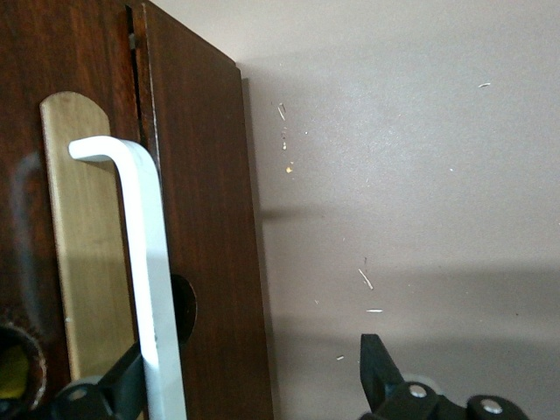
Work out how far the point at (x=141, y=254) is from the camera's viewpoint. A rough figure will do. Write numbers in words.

thirteen centimetres

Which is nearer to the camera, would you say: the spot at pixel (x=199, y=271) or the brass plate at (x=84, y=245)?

the brass plate at (x=84, y=245)

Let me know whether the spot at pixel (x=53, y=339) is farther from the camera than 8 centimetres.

yes

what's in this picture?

a dark brown wooden cabinet or door with a white bar and a gold-coloured strip in front of a scuffed pale wall, with black gripper parts at the bottom.

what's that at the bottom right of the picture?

it's a black gripper finger with silver screws.

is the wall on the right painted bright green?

no, it's a pale grey

